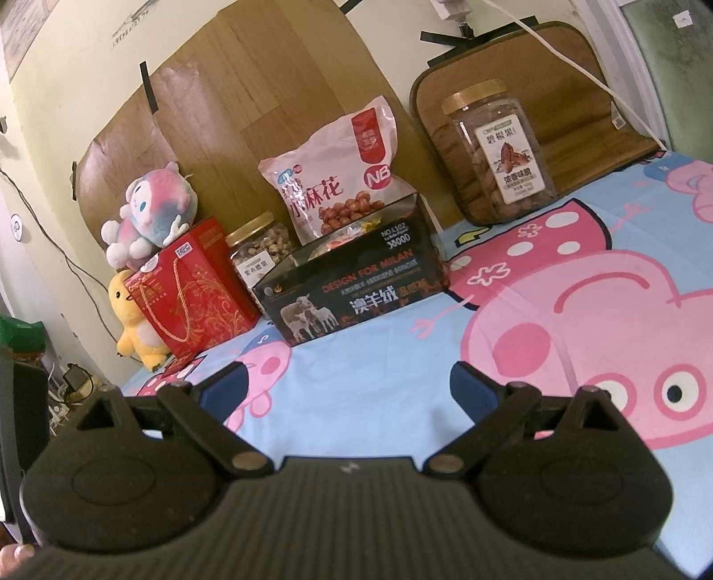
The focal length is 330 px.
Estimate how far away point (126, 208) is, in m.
0.537
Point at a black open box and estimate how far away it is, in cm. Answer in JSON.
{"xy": [351, 294], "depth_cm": 33.8}
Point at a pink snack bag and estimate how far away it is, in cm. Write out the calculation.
Position in the image: (338, 174)
Edge pixels: (285, 204), (397, 143)
Span in pixels = sqrt((397 - 285)^2 + (204 - 143)^2) = 128 px
Actual span: about 19.9 cm
Distance from the camera = focal length * actual span / span in pixels = 330 * 19.9 / 128 = 51.3 cm
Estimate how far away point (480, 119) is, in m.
0.328
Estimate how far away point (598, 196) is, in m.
0.292
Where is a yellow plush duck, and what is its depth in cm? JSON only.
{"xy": [133, 321], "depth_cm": 58.1}
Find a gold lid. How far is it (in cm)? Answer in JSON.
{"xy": [250, 228], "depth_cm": 48.8}
